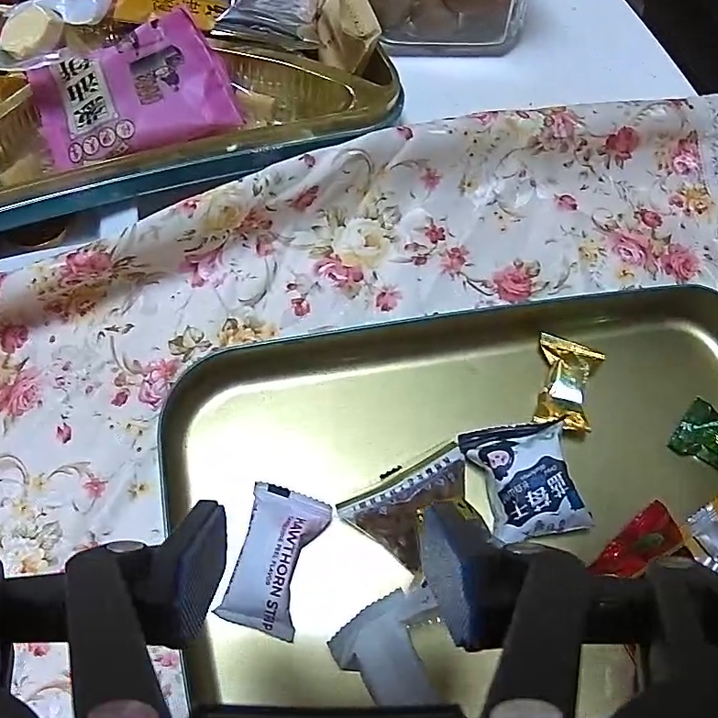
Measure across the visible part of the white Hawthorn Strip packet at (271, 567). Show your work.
Real span ≈ 6.2 cm
Opposite edges: (251, 628), (297, 492)
Apparent span = √((297 − 251)² + (628 − 492)²) = 144 px
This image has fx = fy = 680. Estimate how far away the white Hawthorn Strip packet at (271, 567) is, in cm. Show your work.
Distance from the camera = focal length × real span ÷ apparent span = 680 × 6.2 ÷ 144 = 29.3 cm
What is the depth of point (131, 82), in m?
0.326
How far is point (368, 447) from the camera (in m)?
0.312
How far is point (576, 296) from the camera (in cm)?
32.1
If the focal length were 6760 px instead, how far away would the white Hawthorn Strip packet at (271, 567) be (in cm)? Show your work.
Distance from the camera = focal length × real span ÷ apparent span = 6760 × 6.2 ÷ 144 = 291.1 cm
